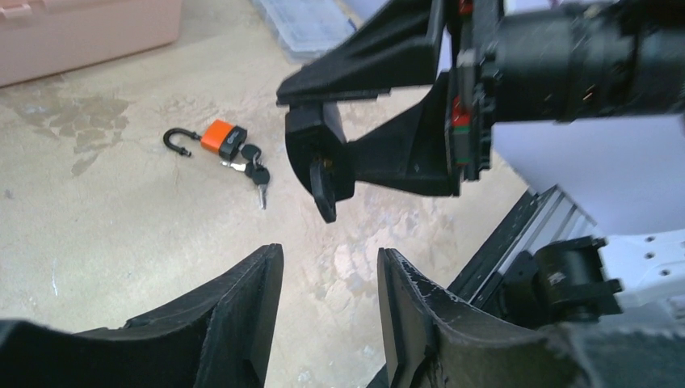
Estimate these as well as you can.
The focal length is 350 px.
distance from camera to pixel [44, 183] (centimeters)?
Depth: 34.6 centimeters.
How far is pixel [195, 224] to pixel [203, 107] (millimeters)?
Roughly 171 millimeters in a straight line.
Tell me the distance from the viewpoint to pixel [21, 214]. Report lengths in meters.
Pixel [21, 214] sits about 0.325 meters away.
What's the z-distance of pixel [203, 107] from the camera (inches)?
Its depth is about 18.2 inches.
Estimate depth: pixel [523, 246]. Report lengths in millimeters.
Maybe 546 millimeters.
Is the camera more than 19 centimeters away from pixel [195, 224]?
yes
